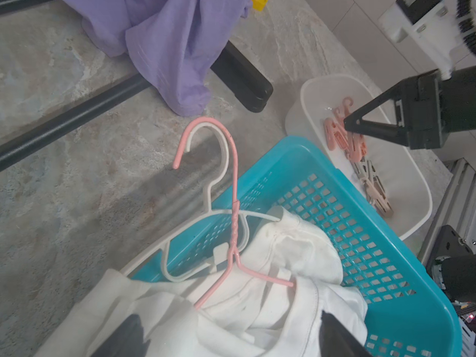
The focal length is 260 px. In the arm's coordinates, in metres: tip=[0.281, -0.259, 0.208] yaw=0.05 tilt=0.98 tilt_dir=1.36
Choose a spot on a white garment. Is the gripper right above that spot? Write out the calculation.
White garment: pixel (244, 344)
Spot straight below the gripper: (191, 317)
Offset right in the picture ~ 0.046 m
Offset up in the picture ~ -0.017 m
Picture right, in the arm's axes = (cos(yaw), sin(yaw)) = (cos(0.05), sin(0.05)) = (0.999, 0.050)
Picture up, in the arm's axes = (-sin(yaw), cos(yaw)) = (-0.050, 0.999)
Move = offset right * picture right + offset up * picture up = 0.046 * (0.999, 0.050) + (-0.017) * (-0.050, 0.999) = (0.047, -0.015) m
New position = tip + move = (0.281, -0.259) + (0.047, -0.015) = (0.328, -0.274) m
Length of the move = sqrt(0.047**2 + (-0.015)**2) = 0.049 m
Lined up (within 0.02 m)? 0.049 >= 0.02, so no
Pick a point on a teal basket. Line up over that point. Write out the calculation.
Teal basket: pixel (414, 333)
Spot straight below the gripper: (191, 317)
Offset right in the picture ~ 0.256 m
Offset up in the picture ~ -0.018 m
Picture right, in the arm's axes = (cos(yaw), sin(yaw)) = (cos(0.05), sin(0.05)) = (0.999, 0.050)
Picture up, in the arm's axes = (-sin(yaw), cos(yaw)) = (-0.050, 0.999)
Move = offset right * picture right + offset up * picture up = 0.256 * (0.999, 0.050) + (-0.018) * (-0.050, 0.999) = (0.257, -0.005) m
New position = tip + move = (0.281, -0.259) + (0.257, -0.005) = (0.538, -0.264) m
Length of the move = sqrt(0.257**2 + (-0.005)**2) = 0.257 m
Lined up to begin with (within 0.02 m)? 0.257 >= 0.02, so no
